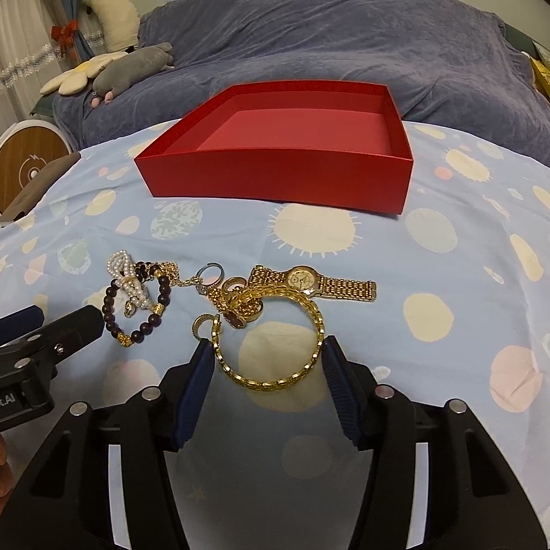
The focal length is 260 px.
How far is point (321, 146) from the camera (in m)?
0.257
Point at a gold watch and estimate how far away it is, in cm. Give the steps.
Location: (302, 277)
Edges: (252, 269), (376, 295)
Size in pixels = √((376 − 252)² + (295 − 269)²) = 127 px
True size ≈ 8.1 cm
Depth = focal length × true size ÷ size in pixels = 260 × 8.1 ÷ 127 = 16.6 cm
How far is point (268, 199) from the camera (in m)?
0.210
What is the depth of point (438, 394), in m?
0.106
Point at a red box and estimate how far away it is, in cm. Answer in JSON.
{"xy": [313, 142], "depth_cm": 26.5}
